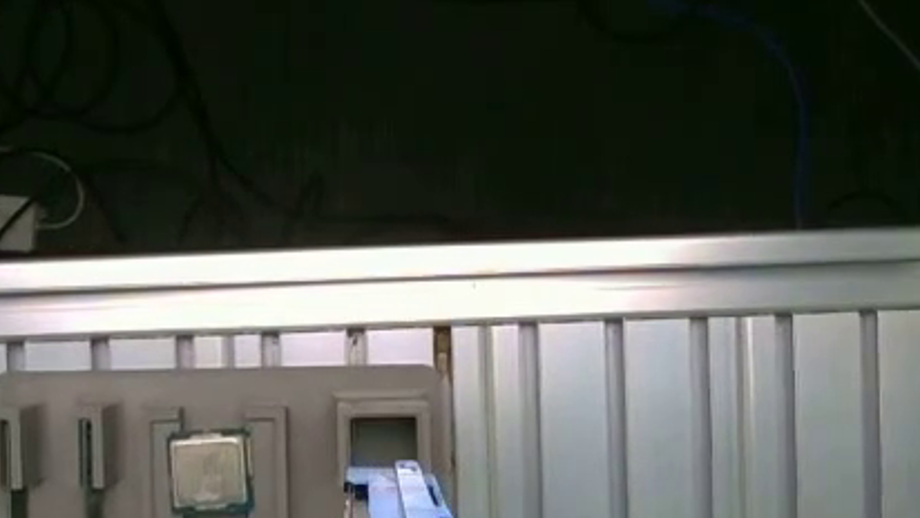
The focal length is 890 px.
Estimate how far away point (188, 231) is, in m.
1.22
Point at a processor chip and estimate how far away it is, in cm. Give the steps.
Location: (211, 472)
Endpoints: (209, 431), (212, 512)
Span in pixels = √((212 − 209)² + (512 − 431)²) = 81 px
True span ≈ 3.6 cm
Distance from the camera = focal length × true span ÷ span in pixels = 890 × 3.6 ÷ 81 = 39.6 cm
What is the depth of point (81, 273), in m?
0.41
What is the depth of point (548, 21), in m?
1.23
